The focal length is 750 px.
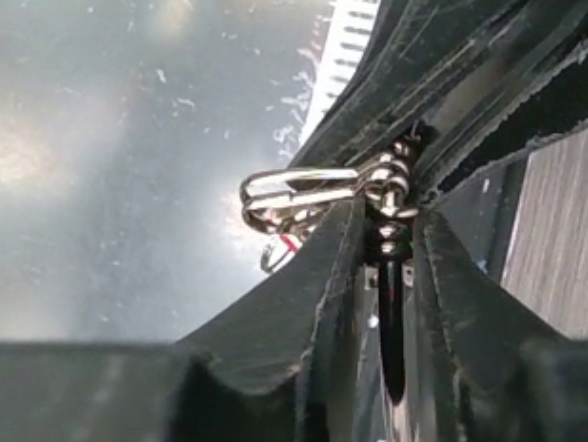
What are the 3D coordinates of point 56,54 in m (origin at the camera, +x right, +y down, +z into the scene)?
(-0.156, -0.111, 0.509)

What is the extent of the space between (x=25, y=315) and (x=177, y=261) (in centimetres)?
10.4

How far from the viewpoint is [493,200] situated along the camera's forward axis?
442 mm

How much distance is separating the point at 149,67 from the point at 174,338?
0.17 m

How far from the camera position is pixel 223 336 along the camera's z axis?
8.5 centimetres

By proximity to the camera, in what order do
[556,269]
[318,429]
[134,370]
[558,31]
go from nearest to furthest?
[134,370] → [318,429] → [558,31] → [556,269]

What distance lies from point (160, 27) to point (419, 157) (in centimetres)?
38.3

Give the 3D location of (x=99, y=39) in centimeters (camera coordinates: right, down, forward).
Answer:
(-12.7, -12.0, 50.2)

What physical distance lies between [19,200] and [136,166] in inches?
3.16

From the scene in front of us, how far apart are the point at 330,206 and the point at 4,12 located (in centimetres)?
44.0

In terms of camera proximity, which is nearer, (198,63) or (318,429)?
(318,429)

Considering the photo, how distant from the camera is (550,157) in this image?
434mm

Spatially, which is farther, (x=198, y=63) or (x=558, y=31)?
(x=198, y=63)

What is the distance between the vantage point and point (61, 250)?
0.50 m

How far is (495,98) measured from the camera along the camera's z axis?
0.13 metres

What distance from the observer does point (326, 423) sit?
0.08 meters

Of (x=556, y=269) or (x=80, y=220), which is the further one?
(x=80, y=220)

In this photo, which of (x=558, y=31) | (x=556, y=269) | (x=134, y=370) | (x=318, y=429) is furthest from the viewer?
(x=556, y=269)

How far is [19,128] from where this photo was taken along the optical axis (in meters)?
0.51

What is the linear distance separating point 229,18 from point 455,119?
14.58 inches

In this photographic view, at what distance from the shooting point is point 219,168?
18.87 inches

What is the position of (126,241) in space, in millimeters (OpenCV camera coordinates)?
(-103, 11, 491)

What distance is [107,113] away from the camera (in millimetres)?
498
